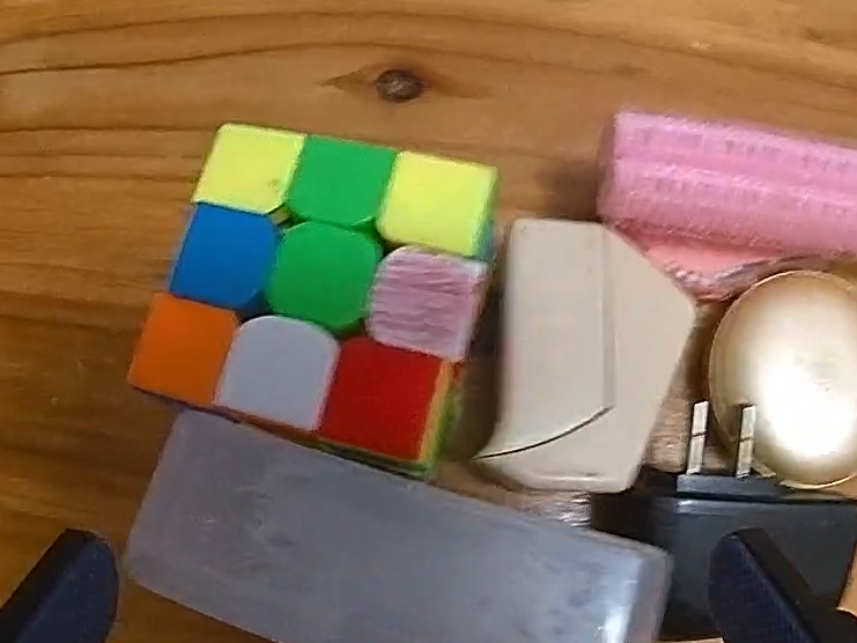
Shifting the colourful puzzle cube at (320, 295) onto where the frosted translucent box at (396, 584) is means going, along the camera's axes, 1.3 centimetres to the right, 4.4 centimetres down and 1.6 centimetres back.
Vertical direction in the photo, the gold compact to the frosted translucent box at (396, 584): down.
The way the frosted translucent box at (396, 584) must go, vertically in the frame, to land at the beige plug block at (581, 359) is up.
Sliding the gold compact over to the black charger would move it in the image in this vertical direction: down.
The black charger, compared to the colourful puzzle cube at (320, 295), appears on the right side in the image.
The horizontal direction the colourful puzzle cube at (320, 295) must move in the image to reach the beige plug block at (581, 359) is right.
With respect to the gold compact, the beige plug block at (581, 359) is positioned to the left in the frame.
